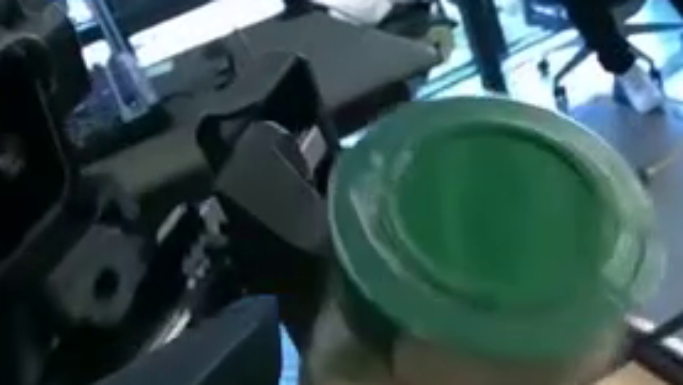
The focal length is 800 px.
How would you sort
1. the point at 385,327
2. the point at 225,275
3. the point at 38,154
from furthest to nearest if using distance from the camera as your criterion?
the point at 225,275 > the point at 38,154 > the point at 385,327

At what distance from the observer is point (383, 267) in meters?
0.10

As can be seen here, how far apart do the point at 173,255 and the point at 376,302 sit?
0.10m

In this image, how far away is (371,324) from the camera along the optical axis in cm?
10.4

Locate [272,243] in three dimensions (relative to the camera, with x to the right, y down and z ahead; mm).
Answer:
(-15, 12, 188)

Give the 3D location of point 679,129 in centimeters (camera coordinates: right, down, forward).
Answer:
(120.0, -22.3, 271.6)

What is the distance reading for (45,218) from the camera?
182 millimetres

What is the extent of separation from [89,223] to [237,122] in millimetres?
46

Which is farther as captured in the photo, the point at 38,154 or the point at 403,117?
the point at 38,154

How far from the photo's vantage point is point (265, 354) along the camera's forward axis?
0.10 metres

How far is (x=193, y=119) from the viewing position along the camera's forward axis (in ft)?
0.73

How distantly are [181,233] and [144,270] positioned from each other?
0.50 inches

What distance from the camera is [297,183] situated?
7.56 inches

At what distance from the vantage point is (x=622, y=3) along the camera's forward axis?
259.9 cm

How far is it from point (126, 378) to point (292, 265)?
0.353 ft

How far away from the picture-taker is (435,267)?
0.10 meters

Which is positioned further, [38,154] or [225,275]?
[225,275]

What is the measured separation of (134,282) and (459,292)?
10.6 cm

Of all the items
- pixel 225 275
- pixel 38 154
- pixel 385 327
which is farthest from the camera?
pixel 225 275

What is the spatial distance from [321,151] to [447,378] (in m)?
0.14

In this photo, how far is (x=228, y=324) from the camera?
97 millimetres

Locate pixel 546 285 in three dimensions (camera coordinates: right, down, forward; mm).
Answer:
(27, 12, 102)
